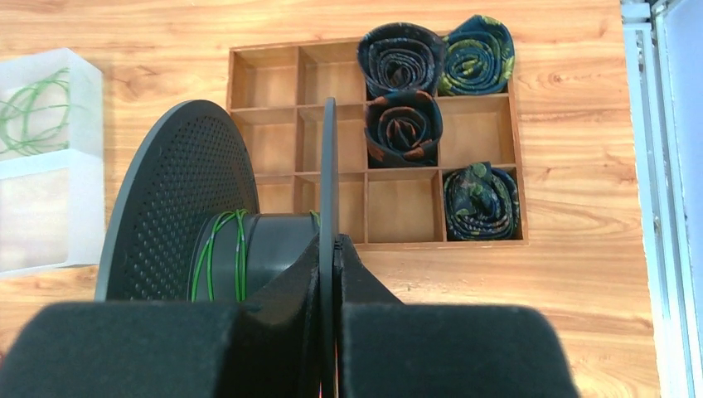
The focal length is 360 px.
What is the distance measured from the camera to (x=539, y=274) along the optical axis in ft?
1.357

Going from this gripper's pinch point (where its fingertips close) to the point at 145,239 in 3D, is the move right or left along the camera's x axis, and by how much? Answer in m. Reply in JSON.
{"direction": "left", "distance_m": 0.062}

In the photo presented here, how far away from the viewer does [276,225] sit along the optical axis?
0.549 ft

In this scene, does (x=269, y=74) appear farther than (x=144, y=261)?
Yes

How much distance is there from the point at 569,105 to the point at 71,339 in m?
0.531

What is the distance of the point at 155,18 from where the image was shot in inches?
21.12

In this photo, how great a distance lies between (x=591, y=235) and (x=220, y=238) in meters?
0.430

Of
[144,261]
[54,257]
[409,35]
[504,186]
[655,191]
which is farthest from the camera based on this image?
[54,257]

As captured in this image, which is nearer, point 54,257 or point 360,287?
point 360,287

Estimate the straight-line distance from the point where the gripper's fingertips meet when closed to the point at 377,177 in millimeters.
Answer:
285

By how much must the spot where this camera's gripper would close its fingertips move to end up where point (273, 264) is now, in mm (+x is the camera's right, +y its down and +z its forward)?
(-26, 10, 6)

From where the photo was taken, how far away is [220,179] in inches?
6.83

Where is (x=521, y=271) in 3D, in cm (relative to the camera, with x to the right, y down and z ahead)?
(20.3, 8.8, 41.6)

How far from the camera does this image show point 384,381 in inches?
1.15

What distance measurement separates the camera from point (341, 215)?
1.469ft

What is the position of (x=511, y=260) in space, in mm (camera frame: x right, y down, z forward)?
(194, 76, 420)

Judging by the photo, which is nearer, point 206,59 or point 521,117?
point 521,117

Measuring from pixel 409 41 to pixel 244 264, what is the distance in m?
0.361

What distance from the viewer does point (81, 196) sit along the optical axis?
0.455 meters

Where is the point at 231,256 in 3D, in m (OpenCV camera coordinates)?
(-0.050, 0.026, 0.154)

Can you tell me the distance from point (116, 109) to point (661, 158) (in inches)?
29.46

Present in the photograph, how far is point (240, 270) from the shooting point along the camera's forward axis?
15.3cm

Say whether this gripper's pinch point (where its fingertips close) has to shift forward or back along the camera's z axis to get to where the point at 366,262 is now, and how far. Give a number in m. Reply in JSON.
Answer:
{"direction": "forward", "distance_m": 0.289}

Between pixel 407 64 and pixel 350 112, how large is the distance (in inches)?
3.63

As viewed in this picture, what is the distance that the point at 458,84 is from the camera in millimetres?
414

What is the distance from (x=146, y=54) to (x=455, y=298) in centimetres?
55.2

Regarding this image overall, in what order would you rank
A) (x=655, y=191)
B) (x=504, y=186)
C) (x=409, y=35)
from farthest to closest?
(x=655, y=191)
(x=409, y=35)
(x=504, y=186)
